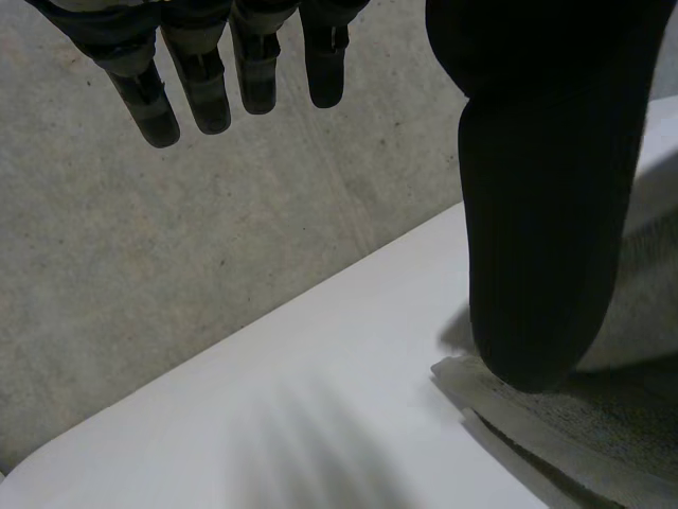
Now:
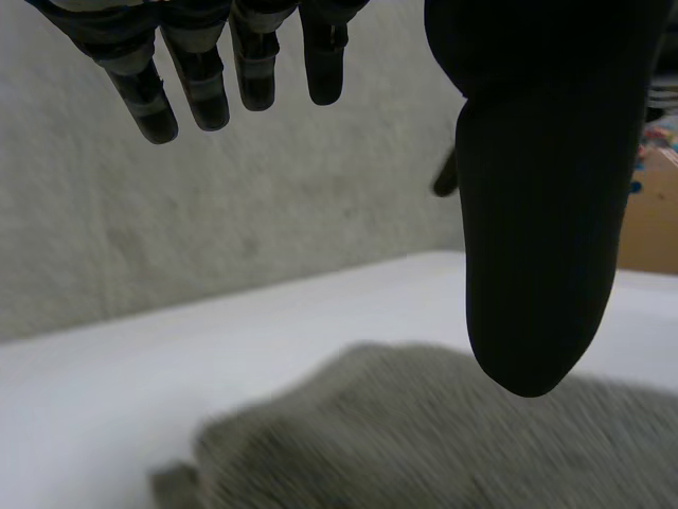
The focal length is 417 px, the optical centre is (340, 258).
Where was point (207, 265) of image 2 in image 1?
[422, 188]
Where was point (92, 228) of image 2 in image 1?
[334, 184]
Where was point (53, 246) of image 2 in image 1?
[313, 207]
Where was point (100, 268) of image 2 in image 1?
[348, 215]
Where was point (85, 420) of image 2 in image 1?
[445, 314]
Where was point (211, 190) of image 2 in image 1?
[408, 120]
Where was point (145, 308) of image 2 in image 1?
[387, 238]
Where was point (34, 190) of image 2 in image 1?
[288, 166]
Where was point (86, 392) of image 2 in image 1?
[420, 300]
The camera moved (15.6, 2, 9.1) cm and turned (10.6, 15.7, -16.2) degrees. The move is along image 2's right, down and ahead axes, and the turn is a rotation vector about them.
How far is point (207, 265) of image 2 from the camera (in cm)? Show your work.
Match in image 1: (422, 188)
Lens distortion: small
With the camera's turn undone = (422, 188) rotated by (-10.6, -15.7, 16.2) degrees = (313, 275)
Parallax in x = 313 - 207 = 106 px
Pixels from centre = 313 - 340 = -27 px
Depth = (focal length × move right - pixels from centre × move ahead) / parallax = (417 × 15.6 - (-27) × 9.1) / 106 = (6505.2 - (-245.7)) / 106 = 6750.9 / 106 = 63.7 cm
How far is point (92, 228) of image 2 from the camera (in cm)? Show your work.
Match in image 1: (334, 184)
Lens distortion: small
With the camera's turn undone = (334, 184) rotated by (-10.6, -15.7, 16.2) degrees = (229, 245)
Parallax in x = 229 - 92 = 137 px
Pixels from centre = 229 - 340 = -111 px
Depth = (focal length × move right - pixels from centre × move ahead) / parallax = (417 × 15.6 - (-111) × 9.1) / 137 = (6505.2 - (-1010.1)) / 137 = 7515.3 / 137 = 54.9 cm
